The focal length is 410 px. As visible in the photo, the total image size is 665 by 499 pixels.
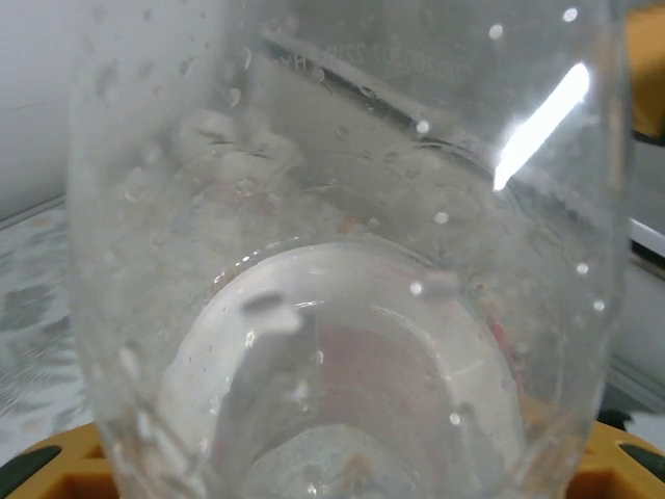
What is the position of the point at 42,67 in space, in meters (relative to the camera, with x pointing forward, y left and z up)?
(0.526, 0.372, 0.237)

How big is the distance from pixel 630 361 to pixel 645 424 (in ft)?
1.356

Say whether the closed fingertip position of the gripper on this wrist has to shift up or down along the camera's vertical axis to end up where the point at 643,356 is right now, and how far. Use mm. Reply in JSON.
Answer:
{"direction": "down", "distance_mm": 158}

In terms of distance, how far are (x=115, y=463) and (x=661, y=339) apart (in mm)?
901

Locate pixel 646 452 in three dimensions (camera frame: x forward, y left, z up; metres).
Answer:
(0.063, -0.050, -0.032)

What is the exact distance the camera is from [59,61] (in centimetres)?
54.0

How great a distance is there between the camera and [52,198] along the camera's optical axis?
638 mm

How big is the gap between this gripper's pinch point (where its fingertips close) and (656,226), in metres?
0.704

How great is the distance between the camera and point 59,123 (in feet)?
1.934

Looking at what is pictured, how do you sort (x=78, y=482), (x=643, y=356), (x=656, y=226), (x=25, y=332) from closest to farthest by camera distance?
(x=78, y=482)
(x=25, y=332)
(x=656, y=226)
(x=643, y=356)

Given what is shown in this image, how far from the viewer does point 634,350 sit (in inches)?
29.11

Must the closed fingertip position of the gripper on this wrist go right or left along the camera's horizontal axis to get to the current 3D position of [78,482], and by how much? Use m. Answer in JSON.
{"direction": "left", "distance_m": 0.037}

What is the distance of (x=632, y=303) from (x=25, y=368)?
2.953 ft

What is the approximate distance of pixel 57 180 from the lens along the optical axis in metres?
0.639

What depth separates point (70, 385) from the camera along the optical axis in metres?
0.441

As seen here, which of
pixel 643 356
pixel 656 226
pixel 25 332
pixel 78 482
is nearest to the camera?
pixel 78 482

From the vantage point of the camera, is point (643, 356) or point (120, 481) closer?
point (120, 481)

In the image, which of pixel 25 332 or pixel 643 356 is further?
pixel 643 356

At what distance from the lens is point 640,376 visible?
28.33 inches

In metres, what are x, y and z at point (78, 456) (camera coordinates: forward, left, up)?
(0.061, 0.038, -0.031)

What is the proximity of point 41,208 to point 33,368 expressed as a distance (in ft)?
0.866

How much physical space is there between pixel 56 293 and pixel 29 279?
40 millimetres

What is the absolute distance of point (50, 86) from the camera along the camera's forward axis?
1.801 feet

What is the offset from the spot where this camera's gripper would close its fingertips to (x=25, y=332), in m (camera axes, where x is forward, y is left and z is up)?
(0.371, 0.349, -0.060)

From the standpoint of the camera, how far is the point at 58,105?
0.574 meters

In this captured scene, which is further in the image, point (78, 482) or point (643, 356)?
point (643, 356)

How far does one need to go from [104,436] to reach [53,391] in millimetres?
461
